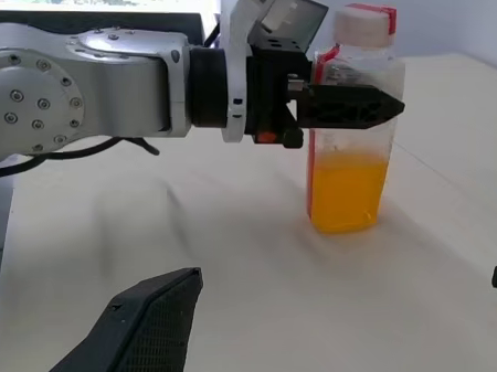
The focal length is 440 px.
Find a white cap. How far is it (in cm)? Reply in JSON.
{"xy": [362, 25], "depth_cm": 25.8}
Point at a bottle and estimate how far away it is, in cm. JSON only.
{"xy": [348, 160], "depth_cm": 30.8}
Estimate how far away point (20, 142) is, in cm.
23.5
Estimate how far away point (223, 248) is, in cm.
32.7
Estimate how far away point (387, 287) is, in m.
0.30
